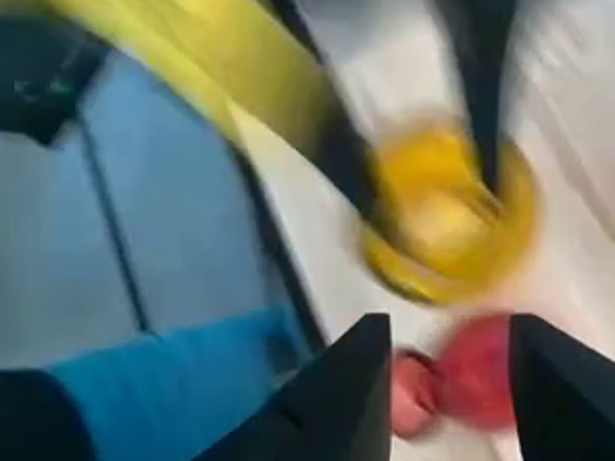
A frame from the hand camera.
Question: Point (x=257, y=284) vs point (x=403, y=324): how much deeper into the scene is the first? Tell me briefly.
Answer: Point (x=257, y=284) sits 103 millimeters further back.

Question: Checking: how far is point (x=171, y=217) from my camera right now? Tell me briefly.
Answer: Roughly 2129 millimeters.

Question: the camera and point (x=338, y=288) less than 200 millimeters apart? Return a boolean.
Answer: false

